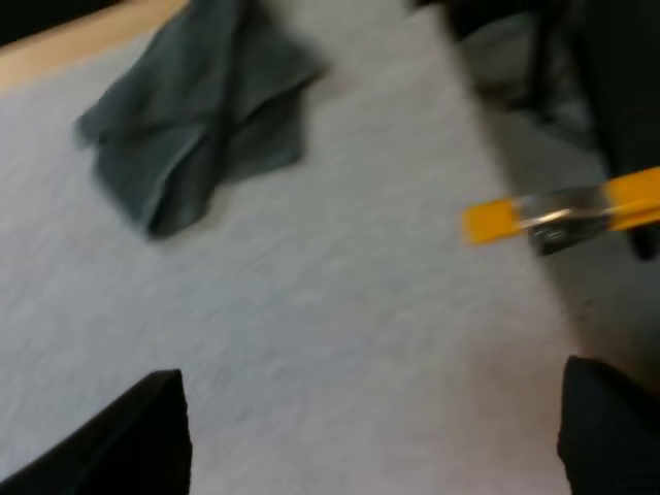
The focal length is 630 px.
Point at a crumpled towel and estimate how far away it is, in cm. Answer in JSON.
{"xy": [195, 114], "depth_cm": 49.5}
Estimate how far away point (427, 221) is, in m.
0.452
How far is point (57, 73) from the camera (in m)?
0.582
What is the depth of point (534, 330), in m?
0.406
